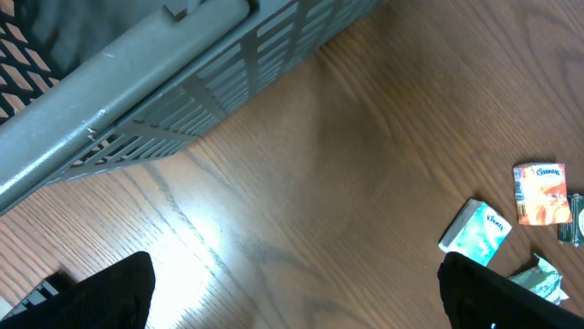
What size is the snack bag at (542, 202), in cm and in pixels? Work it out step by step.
Actual size ≈ 7.4 cm
Opposite edges: (539, 163), (545, 224)
Size in pixels = sqrt((545 - 539)^2 + (224 - 163)^2) = 61 px
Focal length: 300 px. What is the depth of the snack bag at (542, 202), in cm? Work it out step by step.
Distance = focal length * actual size / size in pixels = 300 * 7.4 / 61 = 36.4 cm
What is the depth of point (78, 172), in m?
0.151
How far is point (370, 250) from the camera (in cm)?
36.5
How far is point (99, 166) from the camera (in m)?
0.165
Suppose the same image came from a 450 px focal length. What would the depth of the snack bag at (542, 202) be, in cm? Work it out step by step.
Distance = focal length * actual size / size in pixels = 450 * 7.4 / 61 = 54.6 cm
